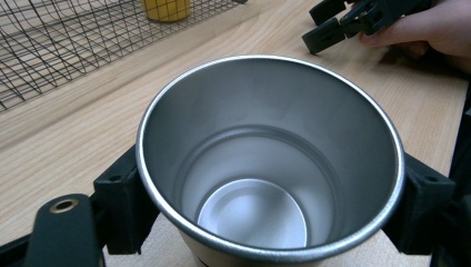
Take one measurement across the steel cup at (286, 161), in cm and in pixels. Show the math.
Actual size ≈ 7.0 cm
Endpoints: (137, 161), (403, 161)
Size in pixels = 403 - 137 = 266 px
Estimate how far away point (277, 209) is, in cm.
11.9
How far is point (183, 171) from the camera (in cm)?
9.6
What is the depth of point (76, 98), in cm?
20.6
